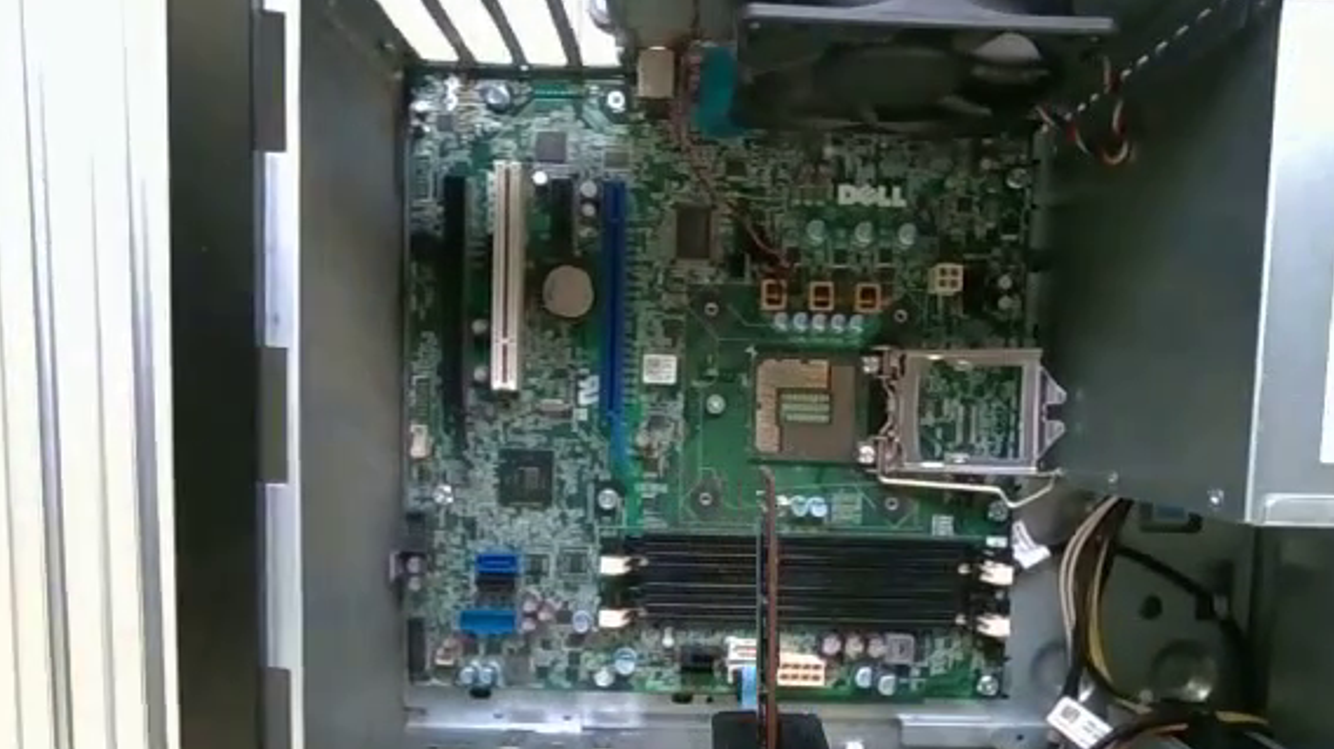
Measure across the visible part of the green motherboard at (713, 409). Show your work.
True size ≈ 22.3 cm
Edge pixels: (704, 699), (723, 140)
Size in the image = √((723 − 704)² + (699 − 140)²) = 559 px
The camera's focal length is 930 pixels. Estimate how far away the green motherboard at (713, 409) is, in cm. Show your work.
Depth = focal length × true size / size in the image = 930 × 22.3 / 559 = 37.1 cm
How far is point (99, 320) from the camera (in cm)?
37.6
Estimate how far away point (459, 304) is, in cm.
36.1
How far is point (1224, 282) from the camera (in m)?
0.243
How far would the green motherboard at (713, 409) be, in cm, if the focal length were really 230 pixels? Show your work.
Depth = focal length × true size / size in the image = 230 × 22.3 / 559 = 9.2 cm
